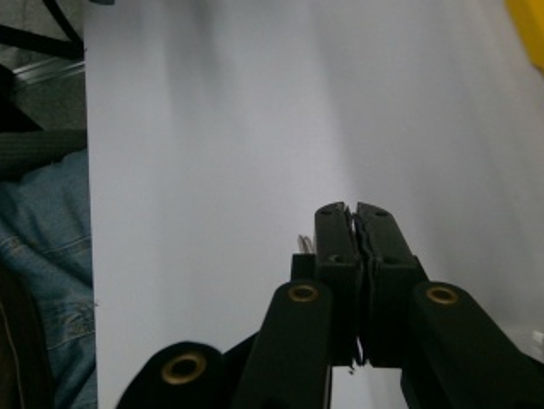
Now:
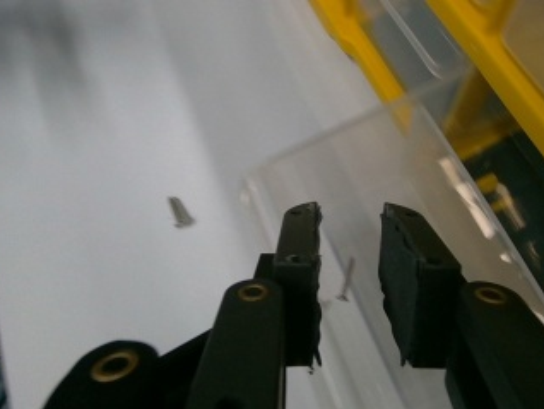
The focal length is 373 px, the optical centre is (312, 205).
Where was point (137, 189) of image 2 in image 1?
[262, 212]
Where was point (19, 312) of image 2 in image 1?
[117, 323]
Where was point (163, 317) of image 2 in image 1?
hidden
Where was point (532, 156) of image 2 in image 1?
out of view
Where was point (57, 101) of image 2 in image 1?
[185, 87]
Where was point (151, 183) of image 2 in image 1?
[278, 209]
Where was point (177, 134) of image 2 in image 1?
[316, 154]
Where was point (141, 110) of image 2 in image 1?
[277, 115]
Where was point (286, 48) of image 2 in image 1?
[468, 70]
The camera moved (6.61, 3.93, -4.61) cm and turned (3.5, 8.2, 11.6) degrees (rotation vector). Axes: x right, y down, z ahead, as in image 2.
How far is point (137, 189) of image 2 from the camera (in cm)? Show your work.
Match in image 1: (262, 212)
Lens distortion: small
Without the rotation = (262, 212) rotated by (-3.5, -8.2, -11.6) degrees = (211, 251)
Parallax in x = 211 − 137 = 74 px
Pixels from centre = 211 − 312 = -101 px
Depth = (focal length × move right − pixels from centre × move ahead) ÷ parallax = (373 × 6.61 − (-101) × (-4.61)) ÷ 74 = (2465.53 − 465.61) ÷ 74 = 1999.92 ÷ 74 = 27.0 cm
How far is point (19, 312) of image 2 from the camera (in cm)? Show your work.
Match in image 1: (117, 323)
Lens distortion: small
Without the rotation = (117, 323) rotated by (-3.5, -8.2, -11.6) degrees = (72, 408)
Parallax in y = 408 − 312 = 96 px
Pixels from centre = 408 − 205 = 203 px
Depth = (focal length × move down − pixels from centre × move ahead) ÷ parallax = (373 × 3.93 − 203 × (-4.61)) ÷ 96 = (1465.89 − (-935.83)) ÷ 96 = 2401.72 ÷ 96 = 25.0 cm
